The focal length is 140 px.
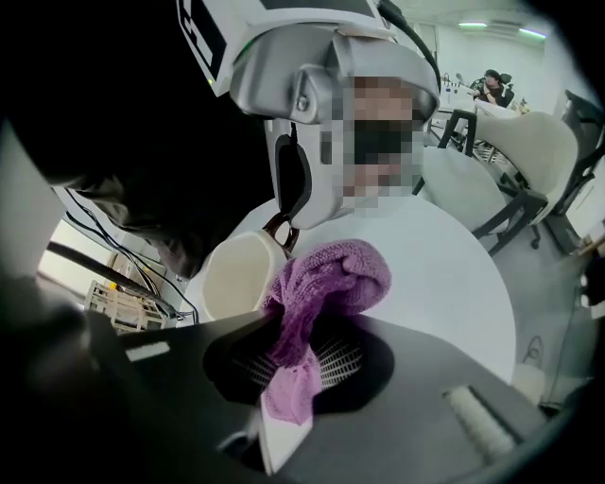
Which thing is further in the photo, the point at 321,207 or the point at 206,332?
the point at 321,207

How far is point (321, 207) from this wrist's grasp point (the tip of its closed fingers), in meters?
0.077

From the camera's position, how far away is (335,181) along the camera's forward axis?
72 mm

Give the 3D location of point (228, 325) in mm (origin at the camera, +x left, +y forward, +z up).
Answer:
(39, 65, -47)

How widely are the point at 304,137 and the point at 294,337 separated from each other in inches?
4.58

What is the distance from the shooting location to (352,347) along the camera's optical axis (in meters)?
0.061

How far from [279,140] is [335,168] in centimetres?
5.2

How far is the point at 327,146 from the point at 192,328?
4.42 inches

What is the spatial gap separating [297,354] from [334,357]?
0.024 meters

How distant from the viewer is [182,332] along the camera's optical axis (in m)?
0.050

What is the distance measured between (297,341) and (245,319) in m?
0.036

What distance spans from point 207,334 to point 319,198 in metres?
0.098

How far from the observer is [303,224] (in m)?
0.120

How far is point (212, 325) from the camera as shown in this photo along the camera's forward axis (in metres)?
0.063

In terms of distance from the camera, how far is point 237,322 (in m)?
0.069

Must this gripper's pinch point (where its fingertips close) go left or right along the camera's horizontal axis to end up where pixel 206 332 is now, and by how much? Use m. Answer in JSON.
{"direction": "left", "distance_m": 0.040}

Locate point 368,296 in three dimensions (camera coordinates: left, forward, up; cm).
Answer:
(-4.0, 7.7, -3.5)

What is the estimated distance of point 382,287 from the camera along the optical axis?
78 millimetres

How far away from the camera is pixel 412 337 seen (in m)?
0.050

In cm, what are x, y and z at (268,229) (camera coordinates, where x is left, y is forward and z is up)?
(3.2, 14.1, 0.9)

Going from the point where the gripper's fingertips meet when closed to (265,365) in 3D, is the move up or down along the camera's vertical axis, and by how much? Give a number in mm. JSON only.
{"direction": "down", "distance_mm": 29}

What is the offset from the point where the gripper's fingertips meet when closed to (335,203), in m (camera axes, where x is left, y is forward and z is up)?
(-0.027, -0.025, 0.073)

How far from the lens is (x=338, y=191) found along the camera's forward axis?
7.5cm
